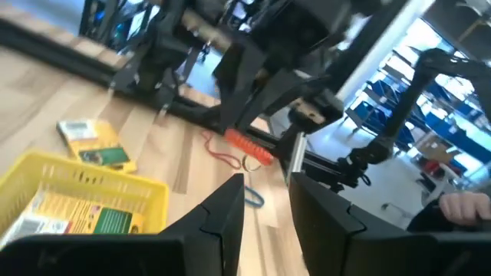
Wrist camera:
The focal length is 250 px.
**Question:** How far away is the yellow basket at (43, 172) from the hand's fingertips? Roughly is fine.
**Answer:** around 283 millimetres

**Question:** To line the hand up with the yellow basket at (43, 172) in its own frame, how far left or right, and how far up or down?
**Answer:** left: 234 millimetres / down: 69 millimetres

